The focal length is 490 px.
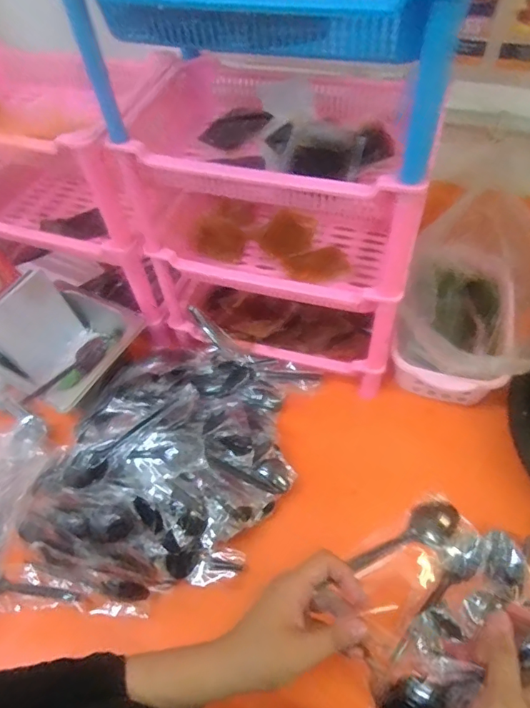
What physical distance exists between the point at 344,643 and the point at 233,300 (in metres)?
0.43

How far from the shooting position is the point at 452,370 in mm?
556

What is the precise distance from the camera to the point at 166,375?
0.58 metres

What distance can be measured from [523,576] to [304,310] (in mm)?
400

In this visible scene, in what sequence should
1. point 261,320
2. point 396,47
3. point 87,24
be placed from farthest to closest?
point 261,320 > point 87,24 > point 396,47

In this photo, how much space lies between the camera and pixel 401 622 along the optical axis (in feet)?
1.61

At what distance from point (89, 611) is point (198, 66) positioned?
601mm

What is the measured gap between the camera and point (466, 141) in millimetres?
615

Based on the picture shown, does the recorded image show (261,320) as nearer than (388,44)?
No

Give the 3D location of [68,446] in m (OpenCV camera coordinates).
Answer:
(-0.250, 0.118, 0.621)

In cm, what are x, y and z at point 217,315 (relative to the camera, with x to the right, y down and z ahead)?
(-6.6, -5.3, 67.9)

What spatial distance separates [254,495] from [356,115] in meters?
0.44

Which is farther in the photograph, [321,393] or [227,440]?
[321,393]

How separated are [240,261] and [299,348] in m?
0.14

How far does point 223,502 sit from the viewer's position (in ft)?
1.76

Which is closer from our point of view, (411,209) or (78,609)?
(411,209)

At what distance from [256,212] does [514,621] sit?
514 millimetres

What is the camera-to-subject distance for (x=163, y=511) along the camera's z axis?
1.708 feet

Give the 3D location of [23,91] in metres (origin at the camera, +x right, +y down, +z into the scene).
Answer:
(-0.311, -0.337, 0.625)

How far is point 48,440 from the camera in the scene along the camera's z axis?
0.61 m

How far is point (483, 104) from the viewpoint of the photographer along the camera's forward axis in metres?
0.58

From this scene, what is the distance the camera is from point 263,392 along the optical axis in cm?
65.4

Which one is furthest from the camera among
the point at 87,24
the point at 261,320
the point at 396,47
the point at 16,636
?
the point at 261,320
